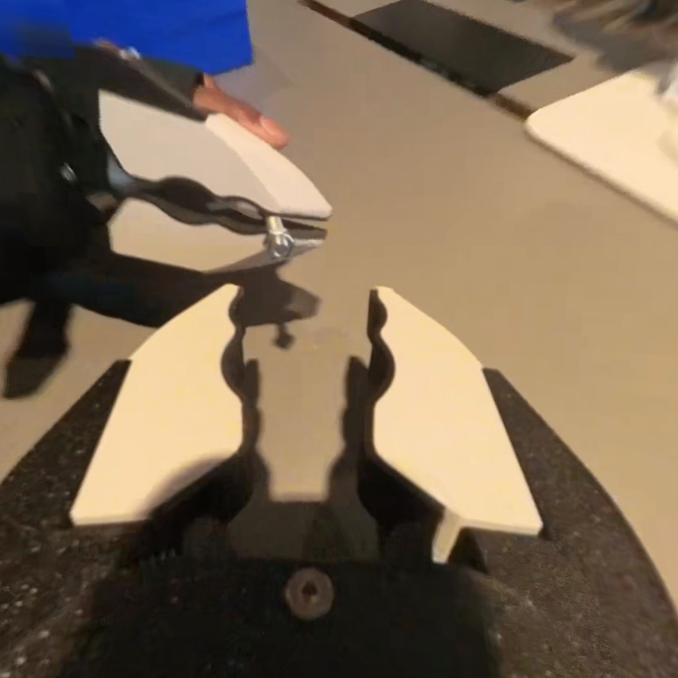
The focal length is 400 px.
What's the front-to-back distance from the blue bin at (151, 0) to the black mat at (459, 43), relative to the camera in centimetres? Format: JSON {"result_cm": 7.3}
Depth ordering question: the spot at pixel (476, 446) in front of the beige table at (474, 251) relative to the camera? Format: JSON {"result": true}
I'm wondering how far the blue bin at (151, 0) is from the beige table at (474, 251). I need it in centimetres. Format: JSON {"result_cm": 37.2}
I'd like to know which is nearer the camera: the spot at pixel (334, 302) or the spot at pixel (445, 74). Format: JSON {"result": "spot at pixel (334, 302)"}
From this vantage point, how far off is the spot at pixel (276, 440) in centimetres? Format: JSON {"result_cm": 18.4}
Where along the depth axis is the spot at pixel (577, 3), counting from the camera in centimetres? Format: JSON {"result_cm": 323.7}
